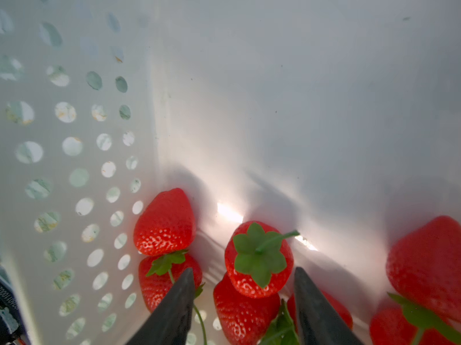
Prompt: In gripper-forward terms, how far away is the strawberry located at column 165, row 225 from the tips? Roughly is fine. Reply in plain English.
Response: The strawberry located at column 165, row 225 is 0.04 m ahead.

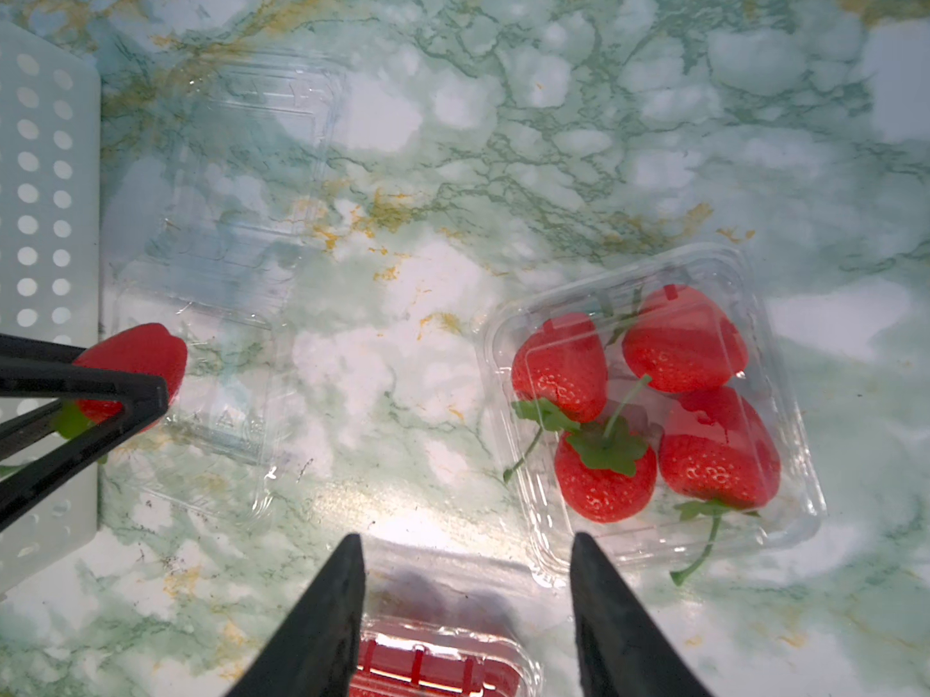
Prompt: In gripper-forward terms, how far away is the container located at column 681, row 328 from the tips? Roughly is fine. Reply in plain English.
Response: The container located at column 681, row 328 is 0.08 m ahead.

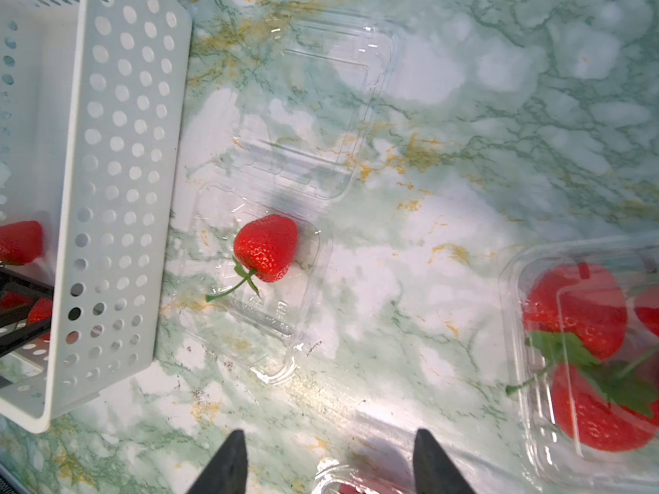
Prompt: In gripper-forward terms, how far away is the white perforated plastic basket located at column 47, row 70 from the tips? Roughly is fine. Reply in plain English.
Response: The white perforated plastic basket is 0.30 m ahead.

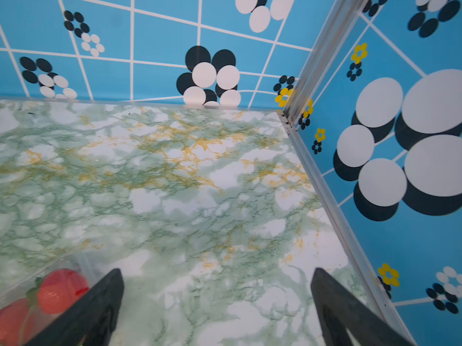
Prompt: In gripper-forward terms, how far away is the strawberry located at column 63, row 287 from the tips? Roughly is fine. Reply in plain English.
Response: The strawberry located at column 63, row 287 is 0.06 m ahead.

